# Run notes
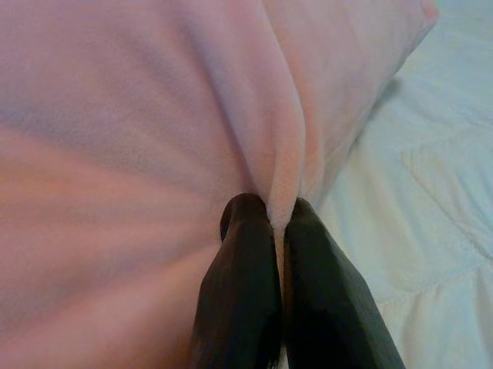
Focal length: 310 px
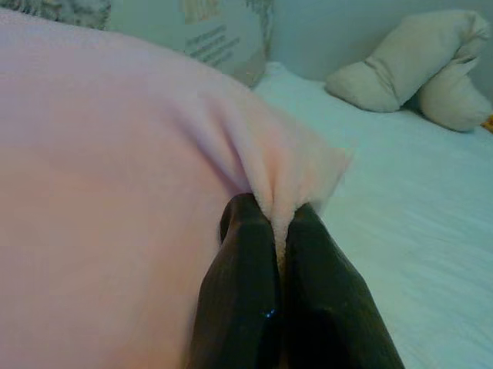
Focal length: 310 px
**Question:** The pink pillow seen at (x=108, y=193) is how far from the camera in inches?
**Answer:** Maybe 4.0 inches.

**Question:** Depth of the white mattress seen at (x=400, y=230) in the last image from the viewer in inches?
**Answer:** That's 18.5 inches.

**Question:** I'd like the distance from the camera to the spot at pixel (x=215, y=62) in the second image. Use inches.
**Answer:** It's about 25.6 inches away.

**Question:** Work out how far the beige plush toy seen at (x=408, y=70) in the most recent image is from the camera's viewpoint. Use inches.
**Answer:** 32.4 inches or so.

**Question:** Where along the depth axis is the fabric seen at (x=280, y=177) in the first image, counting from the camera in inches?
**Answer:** Somewhere near 3.4 inches.

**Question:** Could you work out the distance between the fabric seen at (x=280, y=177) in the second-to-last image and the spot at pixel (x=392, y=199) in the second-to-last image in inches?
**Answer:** About 5.3 inches, straight-line.

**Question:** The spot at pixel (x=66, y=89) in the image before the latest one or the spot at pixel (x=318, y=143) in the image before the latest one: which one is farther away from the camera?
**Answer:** The more distant is the spot at pixel (x=318, y=143) in the image before the latest one.

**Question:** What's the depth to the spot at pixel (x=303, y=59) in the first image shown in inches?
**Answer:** Approximately 4.4 inches.

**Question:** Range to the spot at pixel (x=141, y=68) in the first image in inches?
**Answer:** Looks like 3.5 inches.

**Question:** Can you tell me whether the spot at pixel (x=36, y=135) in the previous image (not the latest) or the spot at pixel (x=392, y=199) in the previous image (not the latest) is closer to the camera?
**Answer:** The spot at pixel (x=36, y=135) in the previous image (not the latest) is in front.

